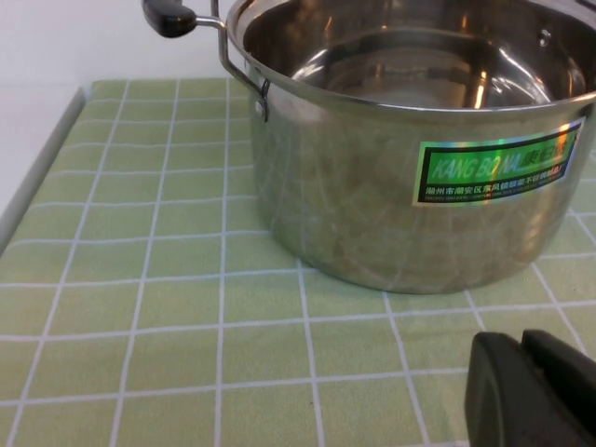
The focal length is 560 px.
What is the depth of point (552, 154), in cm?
26.8
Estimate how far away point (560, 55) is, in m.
0.370
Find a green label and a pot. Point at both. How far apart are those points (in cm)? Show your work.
Green label: at (458, 172), depth ≈ 26.1 cm
Pot: at (423, 129), depth ≈ 24.5 cm
Offset across the image ≈ 2.6 cm
Depth offset = 26.1 − 24.5 = 1.6 cm
Straight-line distance = √(offset across the image² + depth offset²) = √(2.6² + 1.6²) = 3.1 cm
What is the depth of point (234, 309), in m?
0.319
